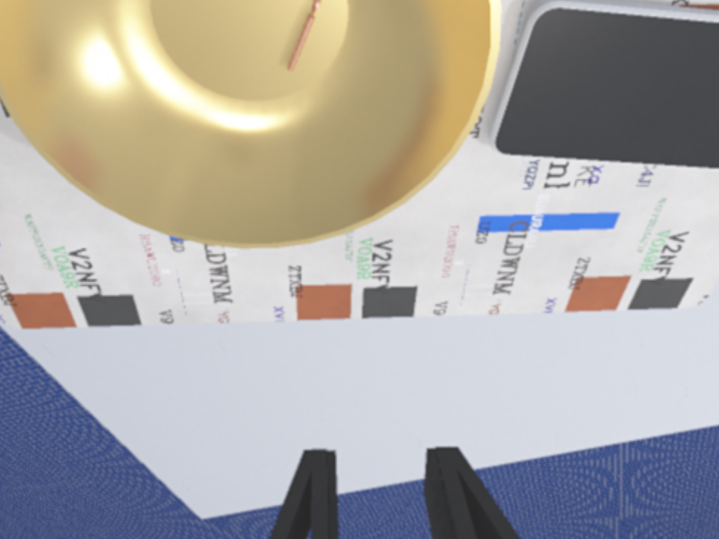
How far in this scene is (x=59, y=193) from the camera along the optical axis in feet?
1.06

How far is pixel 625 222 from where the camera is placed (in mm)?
365

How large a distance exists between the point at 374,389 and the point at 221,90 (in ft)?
0.81

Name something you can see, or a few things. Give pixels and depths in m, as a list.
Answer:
- bowl [208, 43]: 0.270 m
- phone [674, 85]: 0.296 m

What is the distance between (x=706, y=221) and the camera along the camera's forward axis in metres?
0.37

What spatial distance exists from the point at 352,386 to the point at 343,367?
23 millimetres

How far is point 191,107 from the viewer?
0.948 ft

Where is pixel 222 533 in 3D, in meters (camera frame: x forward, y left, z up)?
(2.657, 0.533, -1.029)

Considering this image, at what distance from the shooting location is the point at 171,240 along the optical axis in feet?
1.15

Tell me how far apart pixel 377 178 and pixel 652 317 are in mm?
230

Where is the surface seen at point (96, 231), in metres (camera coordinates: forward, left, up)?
(0.342, 0.134, 0.019)

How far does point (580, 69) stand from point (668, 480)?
2651 mm

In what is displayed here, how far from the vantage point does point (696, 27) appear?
0.909ft

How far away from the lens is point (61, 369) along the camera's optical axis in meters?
0.42

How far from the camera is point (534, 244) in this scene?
372mm
